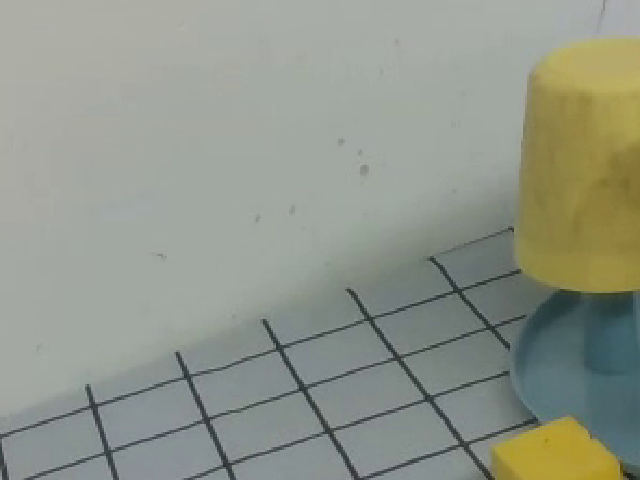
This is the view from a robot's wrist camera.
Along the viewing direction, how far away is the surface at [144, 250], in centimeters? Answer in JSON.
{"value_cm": 63.8}
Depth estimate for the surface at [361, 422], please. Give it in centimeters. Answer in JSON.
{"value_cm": 58.4}
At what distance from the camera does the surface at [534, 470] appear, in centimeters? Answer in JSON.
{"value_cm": 47.6}
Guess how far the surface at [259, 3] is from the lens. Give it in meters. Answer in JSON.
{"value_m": 0.616}
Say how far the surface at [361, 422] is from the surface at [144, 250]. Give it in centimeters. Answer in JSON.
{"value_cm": 14.0}
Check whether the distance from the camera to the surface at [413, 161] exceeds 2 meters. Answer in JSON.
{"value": false}
